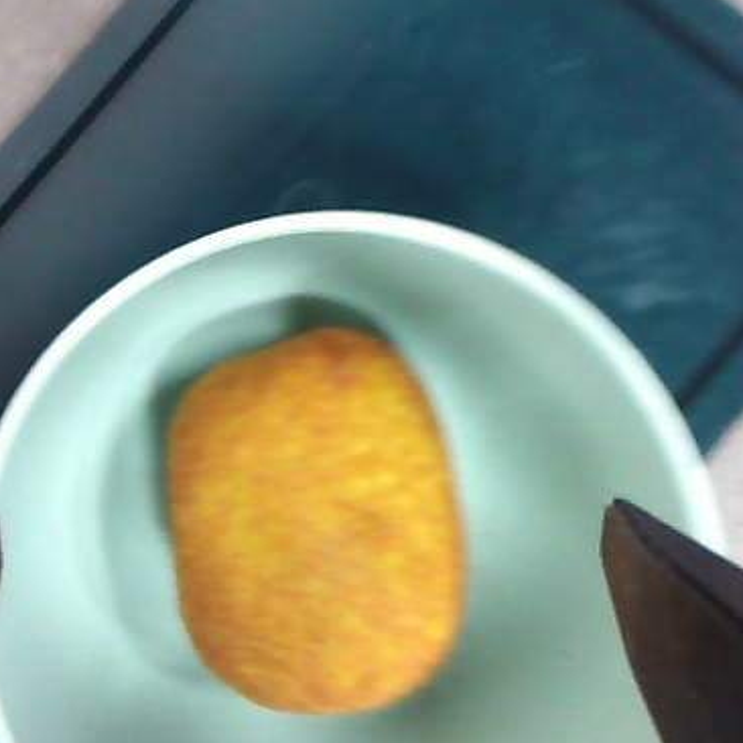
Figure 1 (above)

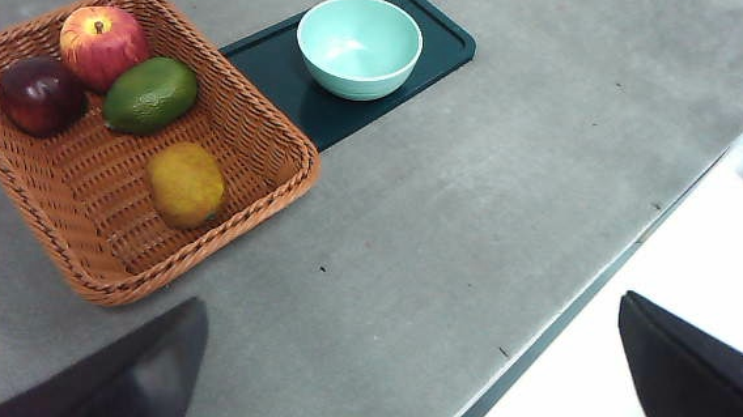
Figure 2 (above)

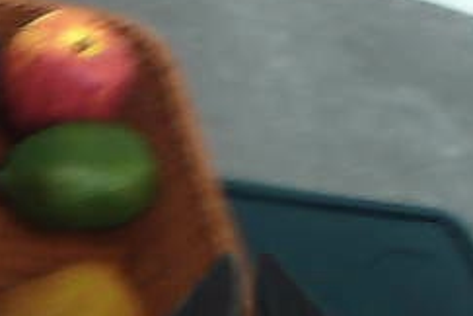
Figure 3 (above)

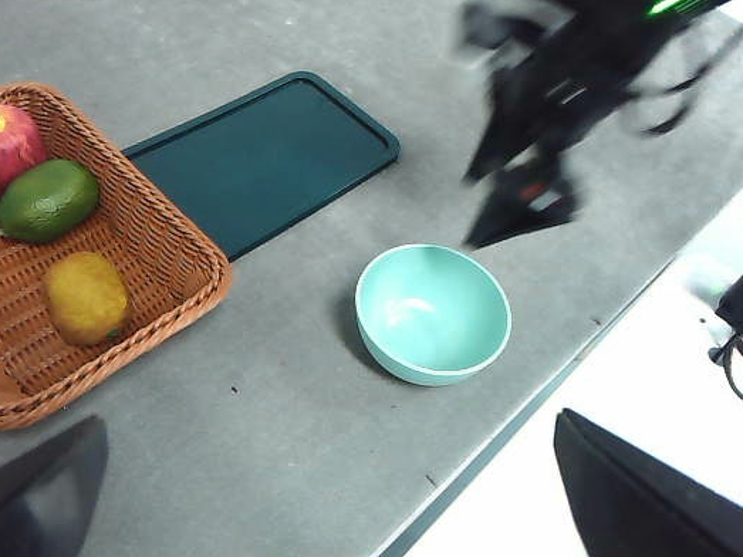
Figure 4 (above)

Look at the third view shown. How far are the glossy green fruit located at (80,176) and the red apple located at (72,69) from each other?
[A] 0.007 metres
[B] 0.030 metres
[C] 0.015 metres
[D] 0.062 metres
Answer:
D
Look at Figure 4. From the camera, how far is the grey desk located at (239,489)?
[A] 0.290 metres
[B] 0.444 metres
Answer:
B
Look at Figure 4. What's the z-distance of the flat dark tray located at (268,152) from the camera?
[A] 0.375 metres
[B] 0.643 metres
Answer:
B
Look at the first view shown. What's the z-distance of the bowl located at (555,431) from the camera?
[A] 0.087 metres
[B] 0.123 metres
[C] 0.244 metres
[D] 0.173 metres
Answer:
D
